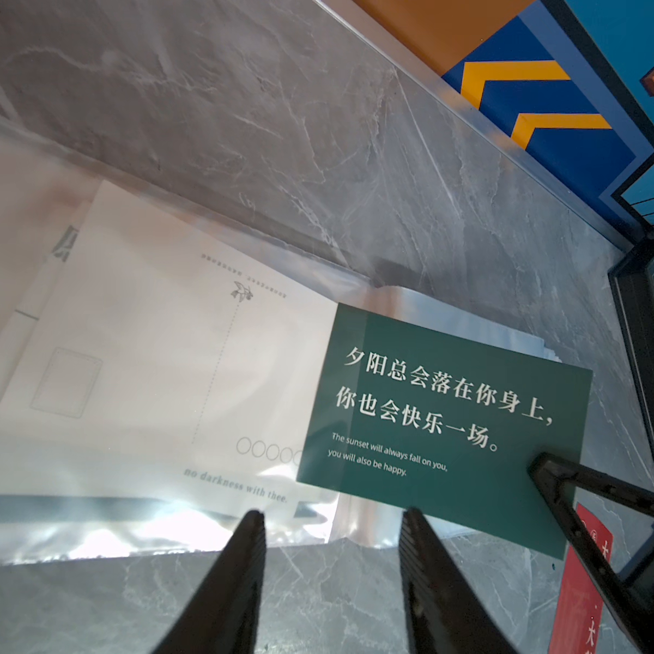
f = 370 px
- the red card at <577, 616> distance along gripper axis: 135 millimetres
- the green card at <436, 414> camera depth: 202 millimetres
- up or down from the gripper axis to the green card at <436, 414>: down
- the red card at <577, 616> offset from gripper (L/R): right: 237 millimetres
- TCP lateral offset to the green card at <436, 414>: right: 55 millimetres
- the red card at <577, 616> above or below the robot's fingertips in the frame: below
